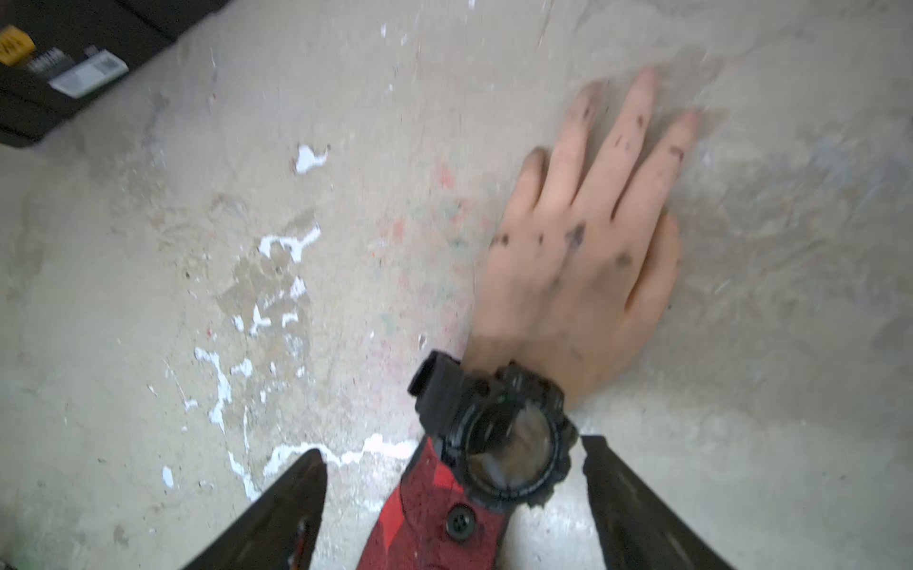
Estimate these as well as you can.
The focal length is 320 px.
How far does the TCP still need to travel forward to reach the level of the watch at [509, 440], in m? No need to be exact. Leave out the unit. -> 0.03
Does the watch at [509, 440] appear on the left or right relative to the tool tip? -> right
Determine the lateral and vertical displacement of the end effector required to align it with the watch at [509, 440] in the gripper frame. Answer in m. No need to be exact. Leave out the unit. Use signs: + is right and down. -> (0.02, 0.02)
